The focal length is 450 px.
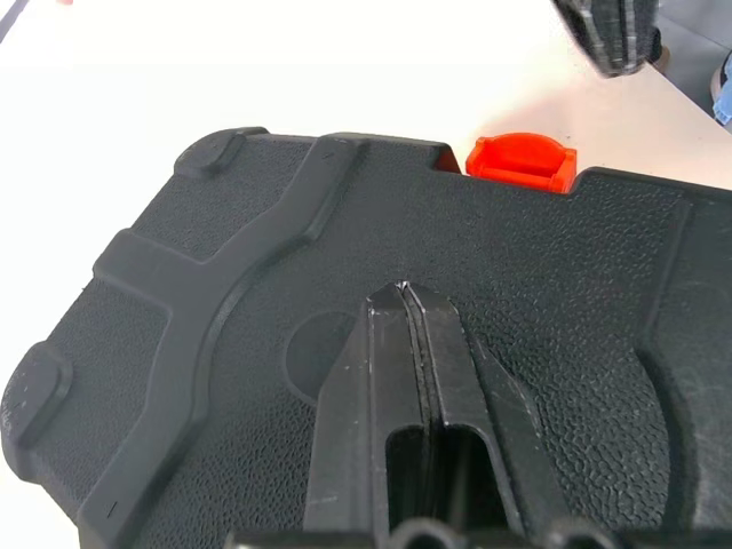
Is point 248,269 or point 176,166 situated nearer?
point 248,269

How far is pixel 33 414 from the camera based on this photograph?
141 mm

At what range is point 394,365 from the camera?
0.07 m

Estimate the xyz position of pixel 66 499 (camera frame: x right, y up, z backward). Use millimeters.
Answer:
(-84, -63, -125)

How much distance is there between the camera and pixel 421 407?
0.06 metres

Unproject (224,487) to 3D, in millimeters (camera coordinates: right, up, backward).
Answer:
(-32, -48, -102)

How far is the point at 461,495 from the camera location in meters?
0.06

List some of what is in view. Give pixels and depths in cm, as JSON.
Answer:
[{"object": "lid", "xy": [230, 344], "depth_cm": 12.2}]

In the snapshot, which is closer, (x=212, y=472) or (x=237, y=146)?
(x=212, y=472)

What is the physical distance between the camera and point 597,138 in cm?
18.1

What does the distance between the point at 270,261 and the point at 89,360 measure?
0.07 meters

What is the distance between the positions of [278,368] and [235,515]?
33mm

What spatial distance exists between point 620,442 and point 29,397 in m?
0.17

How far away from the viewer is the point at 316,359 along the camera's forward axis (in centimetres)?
10.7

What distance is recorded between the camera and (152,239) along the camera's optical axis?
162mm

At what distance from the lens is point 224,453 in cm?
10.4

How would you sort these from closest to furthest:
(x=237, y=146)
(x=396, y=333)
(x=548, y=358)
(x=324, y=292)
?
(x=396, y=333), (x=548, y=358), (x=324, y=292), (x=237, y=146)

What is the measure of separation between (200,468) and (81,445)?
51 millimetres
